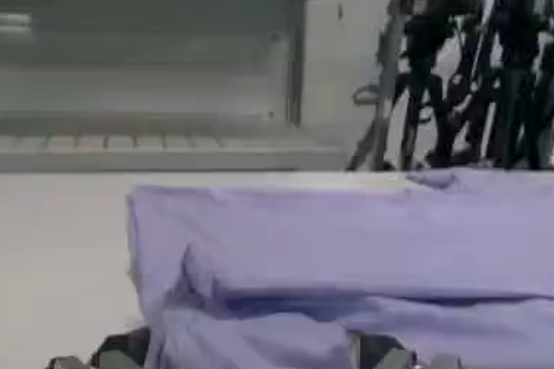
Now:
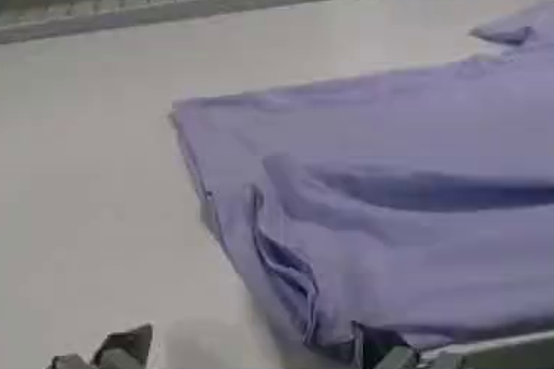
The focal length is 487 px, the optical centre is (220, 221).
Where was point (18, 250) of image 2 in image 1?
out of view
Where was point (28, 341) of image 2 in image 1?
out of view
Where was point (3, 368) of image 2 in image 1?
out of view
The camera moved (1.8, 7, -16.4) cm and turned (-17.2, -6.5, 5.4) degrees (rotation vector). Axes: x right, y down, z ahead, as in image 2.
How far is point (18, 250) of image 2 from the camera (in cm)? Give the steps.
In image 1: out of view, so can't triangulate
Estimated depth ≈ 29.2 cm
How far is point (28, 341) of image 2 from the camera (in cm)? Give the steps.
In image 1: out of view, so can't triangulate
Estimated depth ≈ 24.0 cm
